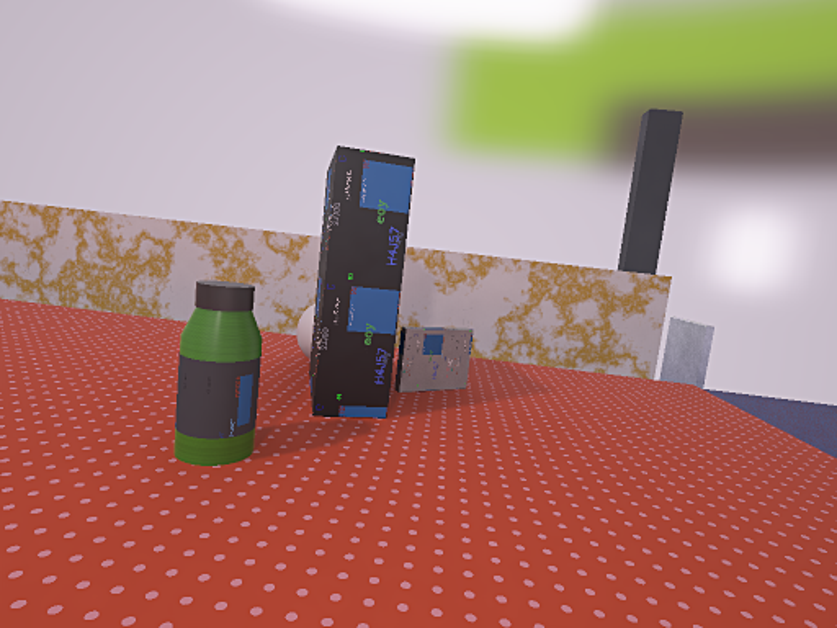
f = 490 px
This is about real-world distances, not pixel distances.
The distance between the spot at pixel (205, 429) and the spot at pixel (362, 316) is 5 inches.
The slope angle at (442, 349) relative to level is 90°.
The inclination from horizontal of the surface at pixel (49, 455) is 0°.
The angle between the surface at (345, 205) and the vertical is 0°.
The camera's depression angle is 7°.
